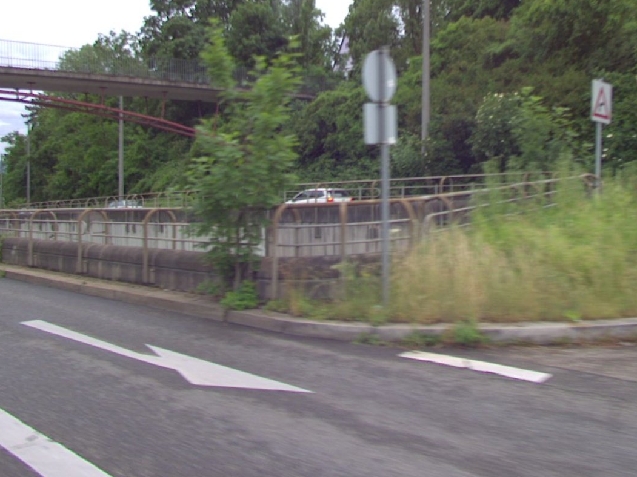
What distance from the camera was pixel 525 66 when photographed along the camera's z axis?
90.0 ft

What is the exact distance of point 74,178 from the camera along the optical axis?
206 feet

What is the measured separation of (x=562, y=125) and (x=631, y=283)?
9359mm

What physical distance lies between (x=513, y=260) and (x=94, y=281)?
7.06m

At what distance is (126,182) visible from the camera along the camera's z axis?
5527cm

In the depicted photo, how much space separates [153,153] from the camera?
174 feet

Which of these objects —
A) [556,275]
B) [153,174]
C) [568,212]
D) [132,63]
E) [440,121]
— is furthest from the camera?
[132,63]

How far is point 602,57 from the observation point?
24259mm

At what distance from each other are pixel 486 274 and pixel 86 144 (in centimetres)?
6317

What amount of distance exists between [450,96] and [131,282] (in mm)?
21537

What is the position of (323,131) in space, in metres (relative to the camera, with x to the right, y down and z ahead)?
(0.28, -5.95, 33.96)

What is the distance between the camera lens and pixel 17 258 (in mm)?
14011

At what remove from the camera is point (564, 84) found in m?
23.3

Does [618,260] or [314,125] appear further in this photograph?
[314,125]

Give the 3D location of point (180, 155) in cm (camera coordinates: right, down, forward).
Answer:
(-1182, -698, 5186)

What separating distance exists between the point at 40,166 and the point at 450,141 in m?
63.2

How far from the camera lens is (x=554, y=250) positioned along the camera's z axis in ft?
23.5

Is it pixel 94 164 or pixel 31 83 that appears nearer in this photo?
pixel 31 83

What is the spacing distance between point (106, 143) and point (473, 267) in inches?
2225

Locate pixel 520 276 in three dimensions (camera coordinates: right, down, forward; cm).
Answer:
(224, 41, 671)

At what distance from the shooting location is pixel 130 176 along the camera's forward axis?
5564 cm

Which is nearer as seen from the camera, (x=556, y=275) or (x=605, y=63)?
(x=556, y=275)

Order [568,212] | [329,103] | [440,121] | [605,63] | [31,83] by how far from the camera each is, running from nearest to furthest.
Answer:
[568,212] → [605,63] → [440,121] → [31,83] → [329,103]
